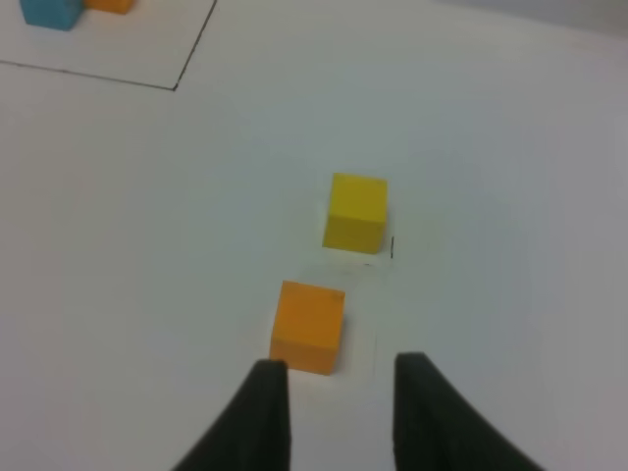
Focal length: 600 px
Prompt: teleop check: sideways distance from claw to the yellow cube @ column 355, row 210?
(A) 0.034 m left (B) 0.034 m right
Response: B

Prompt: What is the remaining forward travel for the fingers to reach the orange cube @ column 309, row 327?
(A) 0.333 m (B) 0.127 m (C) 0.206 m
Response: C

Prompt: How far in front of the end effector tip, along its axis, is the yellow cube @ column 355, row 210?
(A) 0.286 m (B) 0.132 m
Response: A

